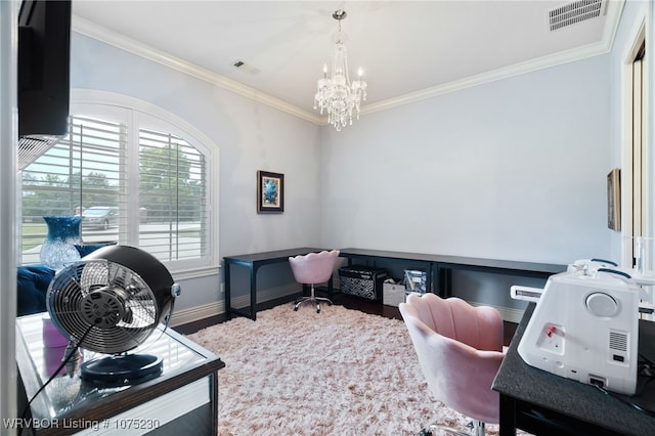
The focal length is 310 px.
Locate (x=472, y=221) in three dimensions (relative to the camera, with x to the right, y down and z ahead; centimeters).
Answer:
(171, 4, 361)

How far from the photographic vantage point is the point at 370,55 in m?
3.02

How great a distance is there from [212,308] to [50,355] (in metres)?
2.69

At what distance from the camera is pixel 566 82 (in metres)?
3.05

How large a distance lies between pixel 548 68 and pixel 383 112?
1889mm

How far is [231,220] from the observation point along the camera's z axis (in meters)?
3.72

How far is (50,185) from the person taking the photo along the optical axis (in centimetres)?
237

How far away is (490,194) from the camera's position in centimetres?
349

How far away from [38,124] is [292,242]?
3788 mm

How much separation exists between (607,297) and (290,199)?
386cm

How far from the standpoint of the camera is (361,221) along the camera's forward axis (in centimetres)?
455

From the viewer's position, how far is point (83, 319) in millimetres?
795

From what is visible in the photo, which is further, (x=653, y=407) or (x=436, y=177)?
(x=436, y=177)

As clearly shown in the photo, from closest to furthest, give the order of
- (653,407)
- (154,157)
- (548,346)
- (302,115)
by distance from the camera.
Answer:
(653,407) → (548,346) → (154,157) → (302,115)

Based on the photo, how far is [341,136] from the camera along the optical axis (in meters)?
4.75

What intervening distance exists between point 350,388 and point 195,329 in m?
1.81

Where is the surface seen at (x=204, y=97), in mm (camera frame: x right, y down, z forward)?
(-1373, -1339, 3402)

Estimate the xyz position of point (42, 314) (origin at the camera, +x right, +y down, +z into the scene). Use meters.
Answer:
(-1.28, 0.44, 1.38)

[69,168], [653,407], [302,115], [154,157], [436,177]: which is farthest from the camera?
[302,115]

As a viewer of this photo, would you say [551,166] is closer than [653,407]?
No

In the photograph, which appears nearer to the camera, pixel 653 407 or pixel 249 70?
pixel 653 407

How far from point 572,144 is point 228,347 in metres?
3.80

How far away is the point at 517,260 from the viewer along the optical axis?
332 centimetres
